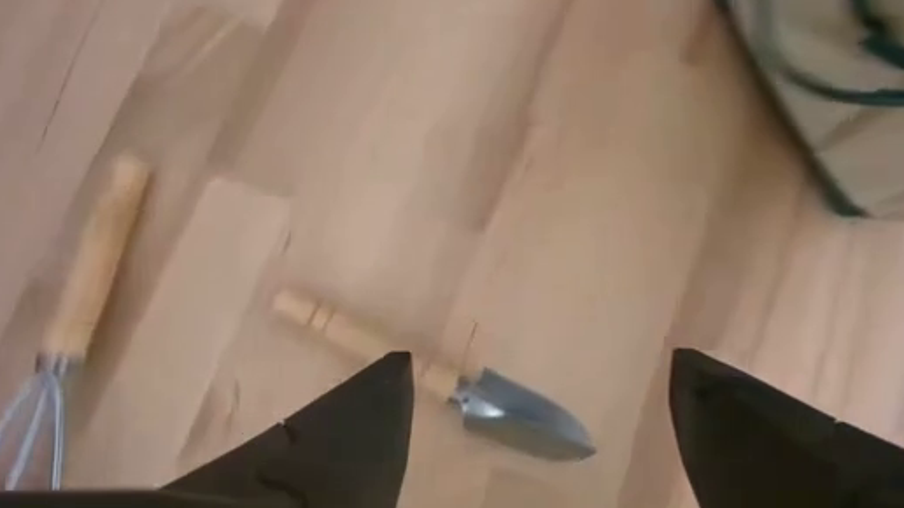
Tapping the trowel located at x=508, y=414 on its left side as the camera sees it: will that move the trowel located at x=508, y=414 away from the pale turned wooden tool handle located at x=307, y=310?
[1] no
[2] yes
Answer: [2] yes
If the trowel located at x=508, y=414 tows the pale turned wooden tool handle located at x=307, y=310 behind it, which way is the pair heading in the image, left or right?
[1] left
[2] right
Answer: [2] right
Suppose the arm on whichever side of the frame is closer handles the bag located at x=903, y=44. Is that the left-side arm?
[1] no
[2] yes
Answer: [1] no
